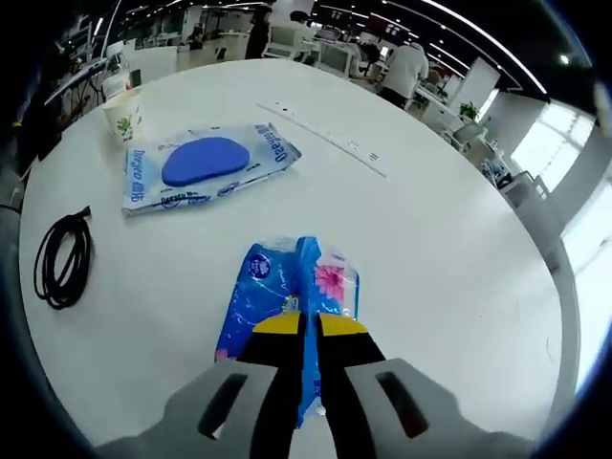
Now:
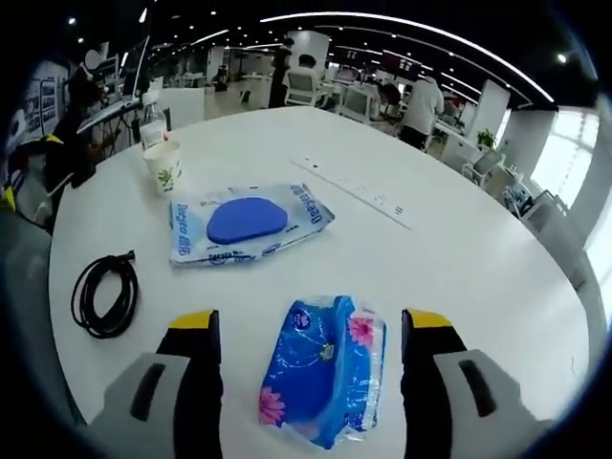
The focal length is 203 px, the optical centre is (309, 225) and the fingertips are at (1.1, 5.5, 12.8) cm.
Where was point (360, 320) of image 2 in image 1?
[329, 269]
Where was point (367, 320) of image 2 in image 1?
[337, 269]
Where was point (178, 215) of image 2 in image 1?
[133, 161]
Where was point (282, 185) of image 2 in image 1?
[246, 124]
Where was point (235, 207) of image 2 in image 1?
[194, 147]
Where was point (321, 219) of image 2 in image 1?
[287, 157]
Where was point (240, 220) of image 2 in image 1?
[198, 160]
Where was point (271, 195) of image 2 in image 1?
[233, 134]
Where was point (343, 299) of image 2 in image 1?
[307, 241]
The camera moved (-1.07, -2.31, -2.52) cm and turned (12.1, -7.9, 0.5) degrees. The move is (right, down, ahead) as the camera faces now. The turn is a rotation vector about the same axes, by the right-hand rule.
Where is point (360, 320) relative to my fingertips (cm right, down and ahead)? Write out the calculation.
In image 1: (329, 269)
Lens distortion: small
Corrected for the turn = (329, 269) rotated by (-12.1, 7.9, -0.5) degrees = (361, 318)
Shift in y = 318 - 320 = -2 px, too small to triangulate
Estimated depth ≈ 18.5 cm
Right of the camera ≈ 5.2 cm
Down from the camera ≈ 9.7 cm
From the fingertips = (right, down, depth) - fingertips = (5.2, 9.7, 18.5) - (1.1, 5.5, 12.8) = (4.1, 4.2, 5.7) cm
Would closing now pinch that exact spot? no
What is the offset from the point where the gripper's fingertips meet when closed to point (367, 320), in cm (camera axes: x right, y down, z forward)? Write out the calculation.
In image 1: (337, 269)
Lens distortion: too large to triangulate
Estimated depth ≈ 18.5 cm
Right of the camera ≈ 5.9 cm
Down from the camera ≈ 9.8 cm
From the fingertips = (right, down, depth) - fingertips = (5.9, 9.8, 18.5) - (1.1, 5.5, 12.8) = (4.8, 4.3, 5.7) cm
Would closing now pinch that exact spot? no
